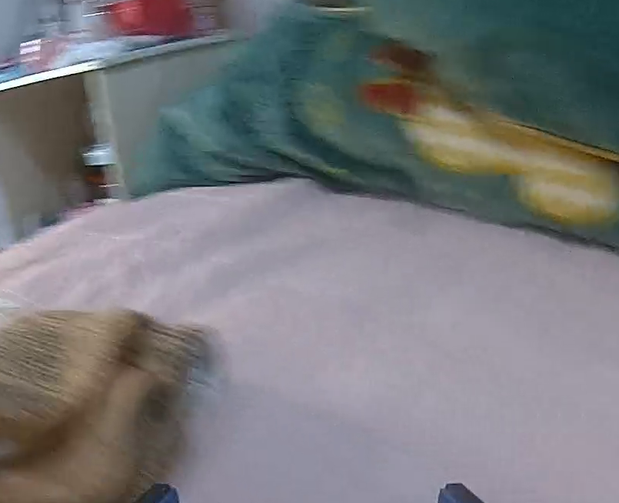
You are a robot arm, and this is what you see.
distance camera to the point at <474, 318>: 406 mm
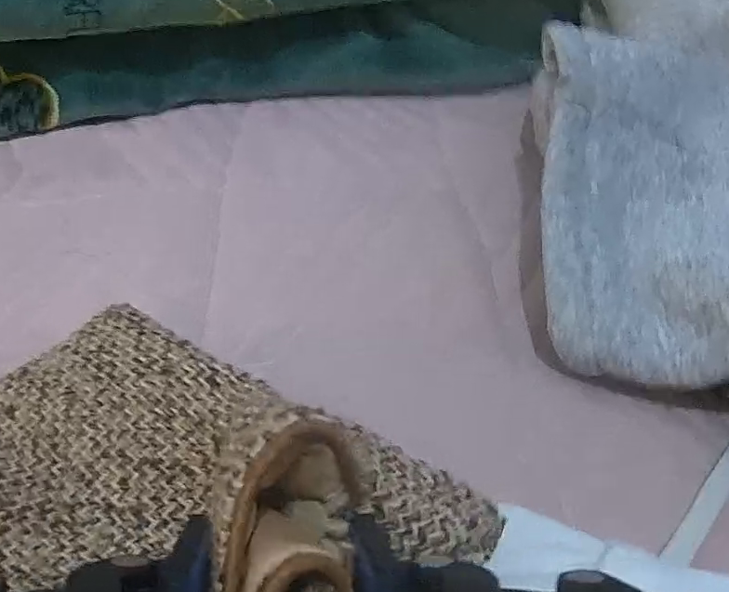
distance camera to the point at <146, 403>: 173 mm
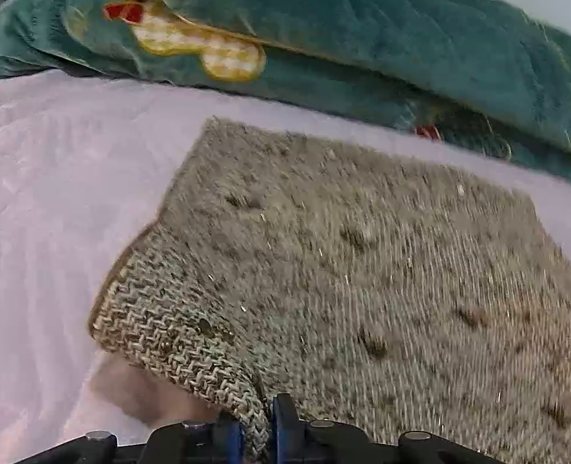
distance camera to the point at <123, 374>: 173 mm
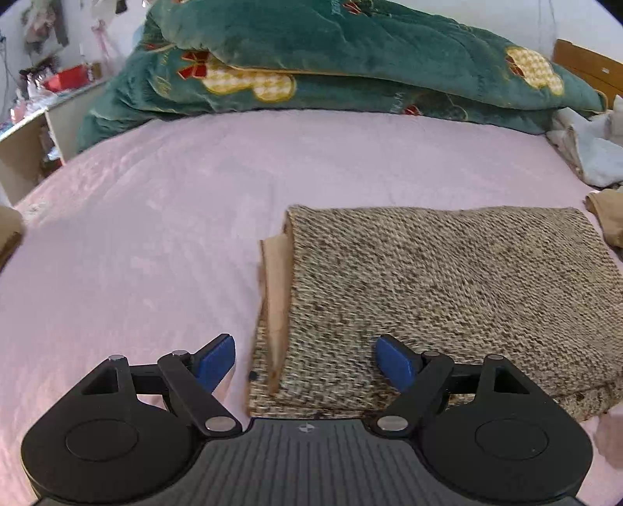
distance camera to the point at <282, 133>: 468 mm
